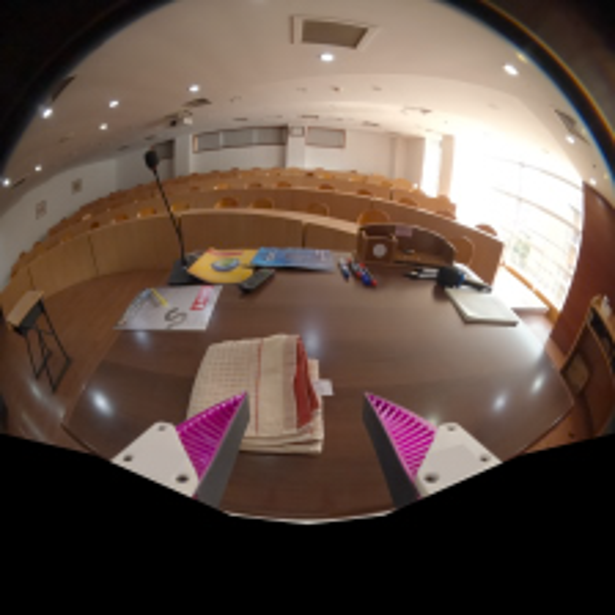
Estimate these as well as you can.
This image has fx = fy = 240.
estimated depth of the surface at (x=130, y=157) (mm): 4790
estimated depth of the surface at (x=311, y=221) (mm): 2096
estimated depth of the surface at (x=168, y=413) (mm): 314
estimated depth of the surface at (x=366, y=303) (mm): 625
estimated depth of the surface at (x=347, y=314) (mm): 578
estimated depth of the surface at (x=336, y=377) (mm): 410
